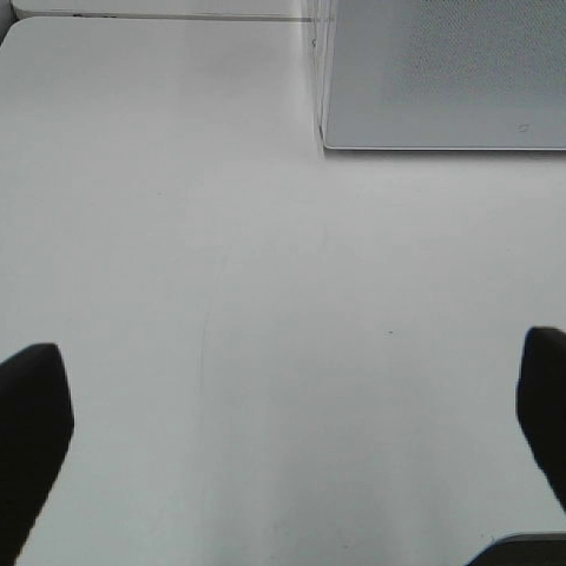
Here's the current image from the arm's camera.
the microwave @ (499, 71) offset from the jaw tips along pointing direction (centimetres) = 39.3
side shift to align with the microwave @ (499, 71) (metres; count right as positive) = +0.170
